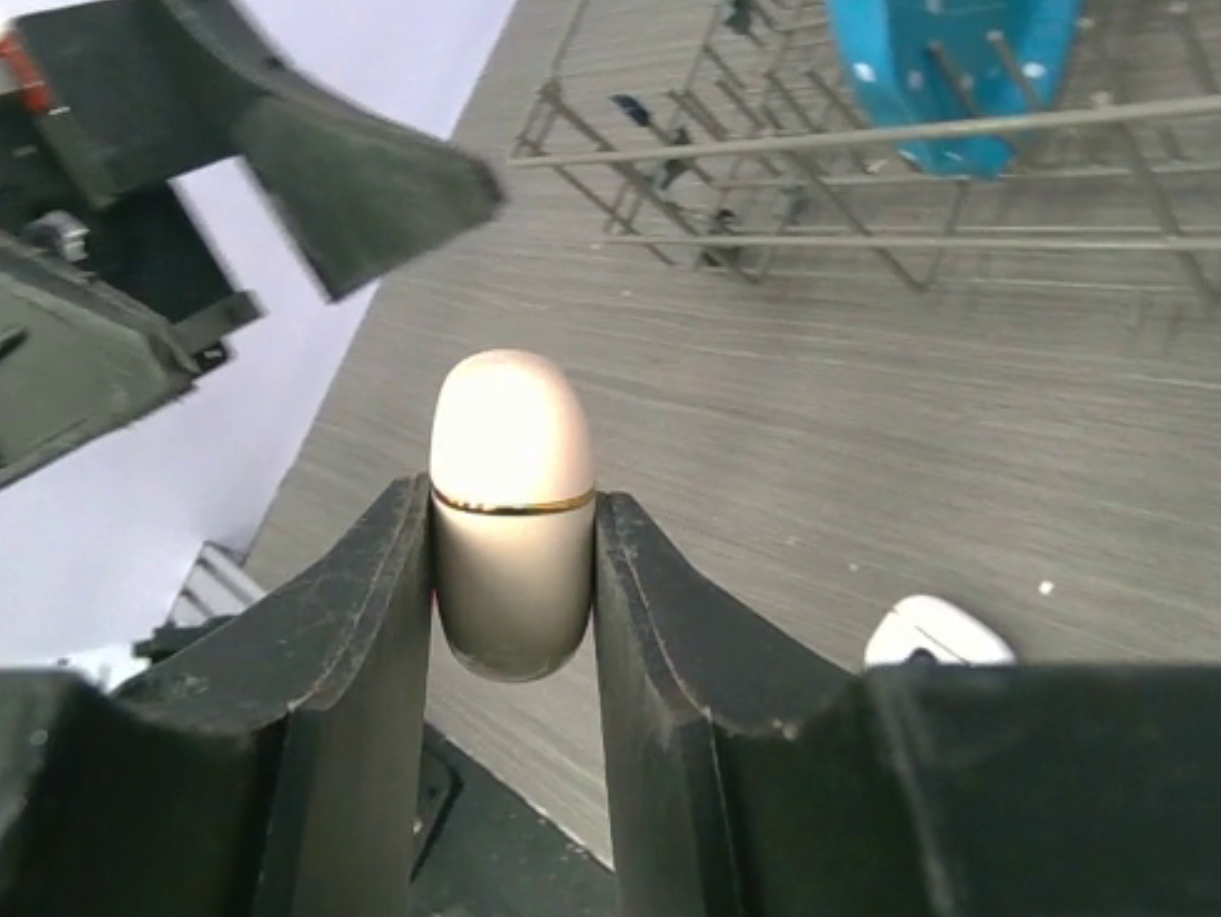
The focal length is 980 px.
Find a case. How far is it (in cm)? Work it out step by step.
Location: (514, 424)
Edges: (512, 350), (512, 681)
Size in the image = 681 - 350 = 331 px
True size ≈ 4.6 cm
Distance from the camera = focal length · true size / size in the image = 980 · 4.6 / 331 = 13.6 cm
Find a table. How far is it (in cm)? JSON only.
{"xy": [925, 449], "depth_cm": 42.8}
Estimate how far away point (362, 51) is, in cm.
85.2
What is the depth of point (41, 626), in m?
0.778
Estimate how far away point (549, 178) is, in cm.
71.2
